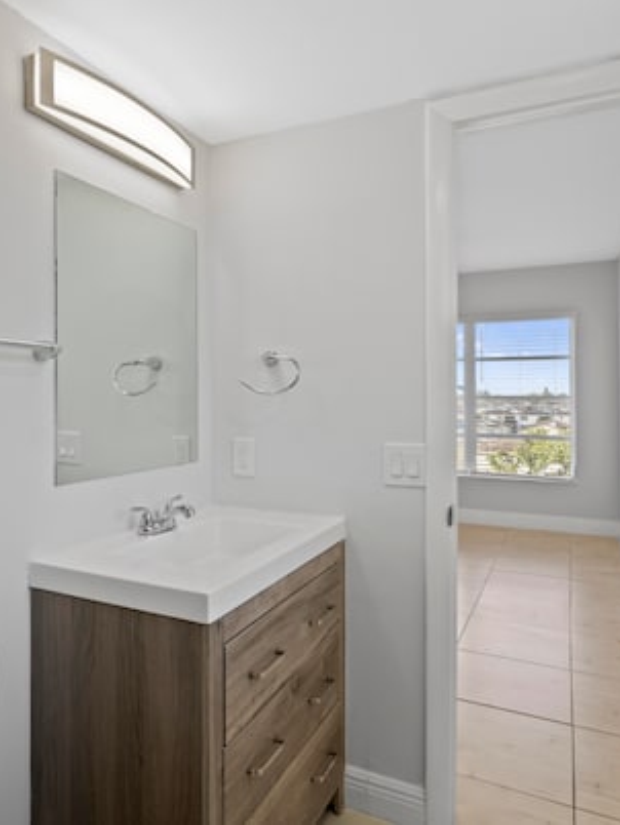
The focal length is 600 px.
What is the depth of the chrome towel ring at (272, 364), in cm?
210.9
